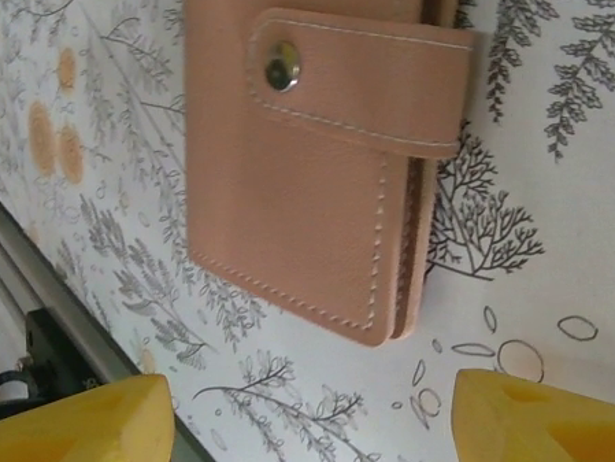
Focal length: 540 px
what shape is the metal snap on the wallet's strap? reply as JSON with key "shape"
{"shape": "round"}
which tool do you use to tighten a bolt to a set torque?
a torque wrench
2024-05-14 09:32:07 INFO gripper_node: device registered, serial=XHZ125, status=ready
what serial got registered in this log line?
The registered serial is XHZ125.
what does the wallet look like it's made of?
leather or faux leather
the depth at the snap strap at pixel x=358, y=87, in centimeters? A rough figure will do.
I'd say 10 centimeters.
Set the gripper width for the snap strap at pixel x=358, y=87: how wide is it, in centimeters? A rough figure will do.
2 centimeters or so.
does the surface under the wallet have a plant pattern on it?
yes, leaves and branches
